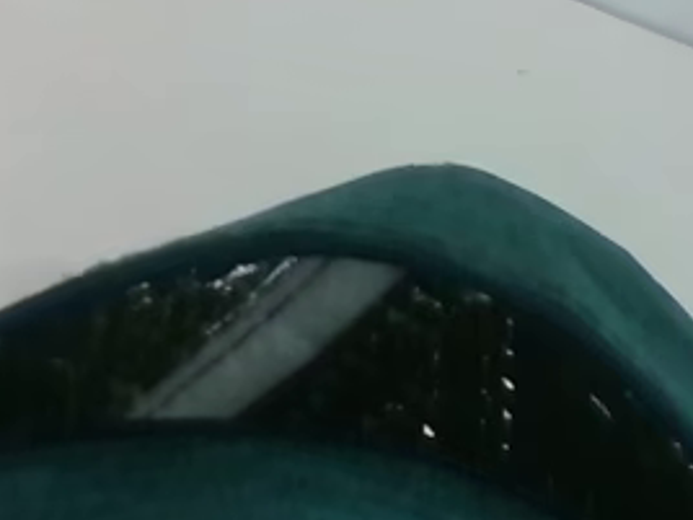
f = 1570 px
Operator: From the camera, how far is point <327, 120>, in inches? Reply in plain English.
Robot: From the lens, point <327, 120> is about 20.1 in away.
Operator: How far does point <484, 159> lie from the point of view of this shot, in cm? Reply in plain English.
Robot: From the lens, point <484, 159> is about 58.3 cm away.
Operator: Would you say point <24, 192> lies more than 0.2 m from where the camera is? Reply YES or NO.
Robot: YES
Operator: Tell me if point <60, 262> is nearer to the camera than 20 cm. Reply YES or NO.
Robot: NO
